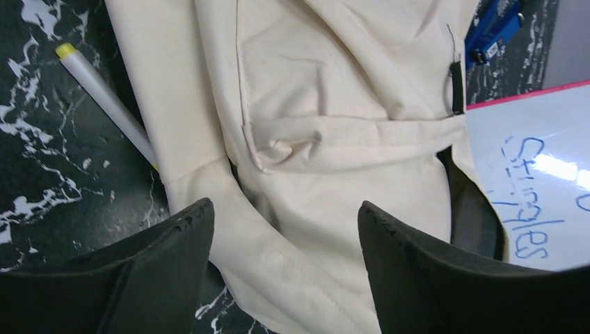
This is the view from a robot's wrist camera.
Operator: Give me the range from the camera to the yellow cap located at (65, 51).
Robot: 18.6 centimetres
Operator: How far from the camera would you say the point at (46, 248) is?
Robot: 19.9 centimetres
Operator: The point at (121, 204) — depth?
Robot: 22.2 centimetres
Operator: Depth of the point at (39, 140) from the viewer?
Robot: 19.1 centimetres
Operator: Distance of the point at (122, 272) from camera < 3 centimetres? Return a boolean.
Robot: false
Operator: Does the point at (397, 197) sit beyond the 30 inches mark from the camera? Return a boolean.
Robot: false
